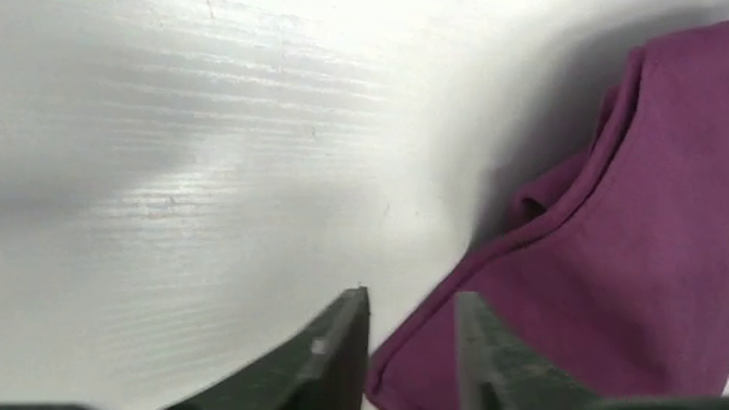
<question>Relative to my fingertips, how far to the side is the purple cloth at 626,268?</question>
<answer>9.0 centimetres right</answer>
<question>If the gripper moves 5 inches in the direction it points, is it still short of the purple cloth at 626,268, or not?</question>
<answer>nope</answer>
